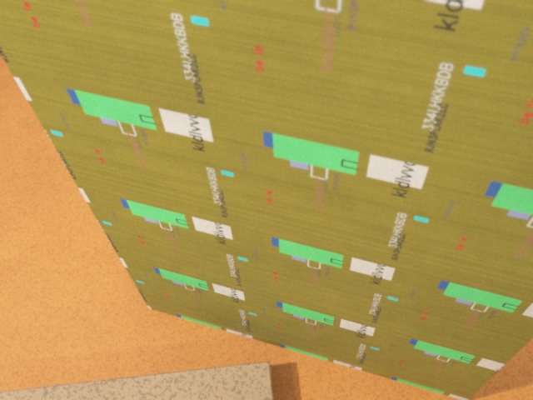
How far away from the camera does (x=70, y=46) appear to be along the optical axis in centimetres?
17.3

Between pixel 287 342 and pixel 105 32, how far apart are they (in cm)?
23.2

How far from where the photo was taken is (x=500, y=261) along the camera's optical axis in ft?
0.655

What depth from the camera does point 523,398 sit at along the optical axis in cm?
33.6

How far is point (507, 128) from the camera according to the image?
0.147 m

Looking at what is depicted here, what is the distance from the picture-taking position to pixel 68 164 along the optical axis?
0.782ft

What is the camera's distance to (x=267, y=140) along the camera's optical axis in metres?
0.182

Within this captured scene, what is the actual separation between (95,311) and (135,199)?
0.158m

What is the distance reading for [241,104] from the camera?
0.562 ft

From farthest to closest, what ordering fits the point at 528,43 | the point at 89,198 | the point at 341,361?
1. the point at 341,361
2. the point at 89,198
3. the point at 528,43

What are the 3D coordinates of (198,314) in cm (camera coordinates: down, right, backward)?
(7.0, -4.1, -35.3)

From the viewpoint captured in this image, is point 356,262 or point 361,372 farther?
point 361,372

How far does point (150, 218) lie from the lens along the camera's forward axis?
25.8cm

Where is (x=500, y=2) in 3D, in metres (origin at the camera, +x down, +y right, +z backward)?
(-0.040, 0.048, -0.118)

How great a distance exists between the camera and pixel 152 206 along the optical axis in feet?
0.810

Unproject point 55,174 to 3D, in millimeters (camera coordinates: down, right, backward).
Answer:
(-19, -158, -436)

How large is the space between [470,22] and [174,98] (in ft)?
0.298

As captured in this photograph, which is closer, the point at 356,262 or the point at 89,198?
the point at 356,262

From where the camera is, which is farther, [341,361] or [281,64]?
[341,361]

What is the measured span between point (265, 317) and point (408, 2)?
0.225m

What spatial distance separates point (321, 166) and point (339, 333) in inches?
5.81

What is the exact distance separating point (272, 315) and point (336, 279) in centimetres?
7.4

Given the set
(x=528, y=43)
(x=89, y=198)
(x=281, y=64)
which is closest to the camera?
(x=528, y=43)
